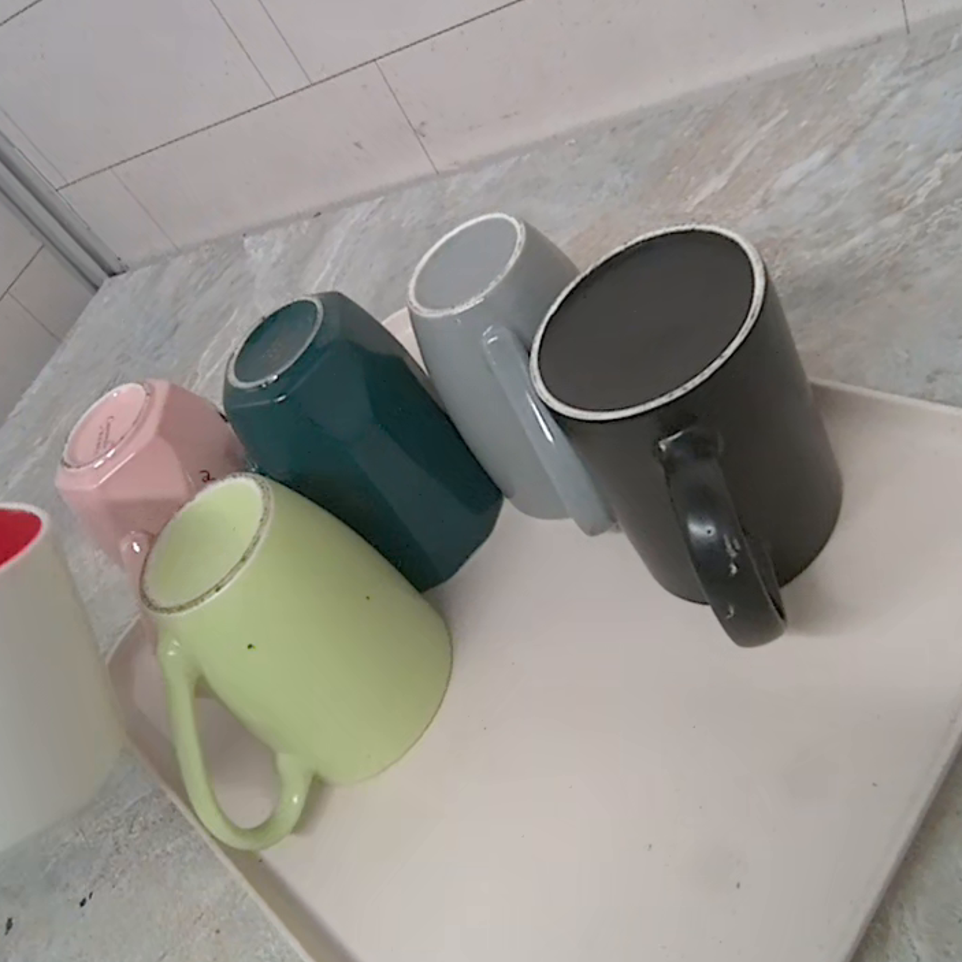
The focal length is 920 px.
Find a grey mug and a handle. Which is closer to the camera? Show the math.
Grey mug: at (489, 277), depth ≈ 34.0 cm
Handle: at (735, 574), depth ≈ 25.6 cm
Depths: 25.6 < 34.0
Answer: handle
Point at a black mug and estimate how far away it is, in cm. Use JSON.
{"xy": [672, 379], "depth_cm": 27.0}
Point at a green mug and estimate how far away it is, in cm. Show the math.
Location: (289, 619)
Edges: (181, 510), (361, 780)
Size in pixels = √((361 - 181)² + (780 - 510)²) = 324 px
True size ≈ 11.9 cm
Depth = focal length × true size / size in pixels = 920 × 11.9 / 324 = 33.8 cm
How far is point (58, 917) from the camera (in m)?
0.41
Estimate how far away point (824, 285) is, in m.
0.41
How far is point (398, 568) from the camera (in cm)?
40.3
